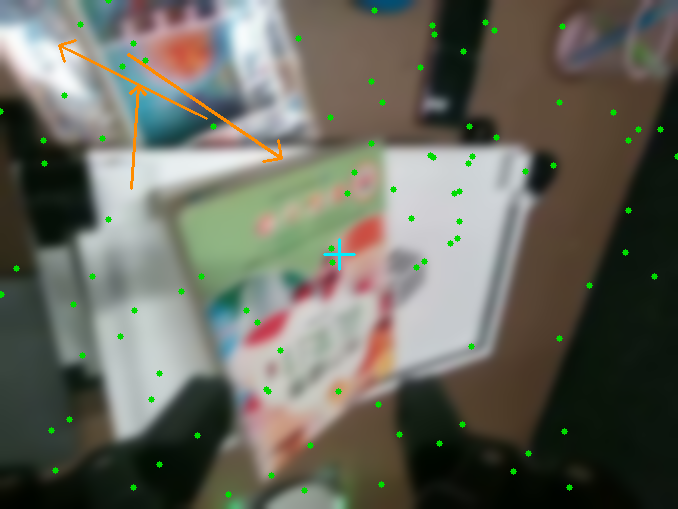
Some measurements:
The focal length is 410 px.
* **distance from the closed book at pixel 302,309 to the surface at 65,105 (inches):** 9.4
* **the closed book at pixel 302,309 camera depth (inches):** 12.3
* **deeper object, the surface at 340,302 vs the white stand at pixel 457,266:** white stand at pixel 457,266
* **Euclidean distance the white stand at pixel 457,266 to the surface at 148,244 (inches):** 12.3
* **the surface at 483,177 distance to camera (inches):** 16.3
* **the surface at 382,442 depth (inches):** 27.5
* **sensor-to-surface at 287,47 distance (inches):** 14.8
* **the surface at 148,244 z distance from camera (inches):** 10.4
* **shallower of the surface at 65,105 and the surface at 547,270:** surface at 65,105
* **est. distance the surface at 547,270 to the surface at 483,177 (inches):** 16.8
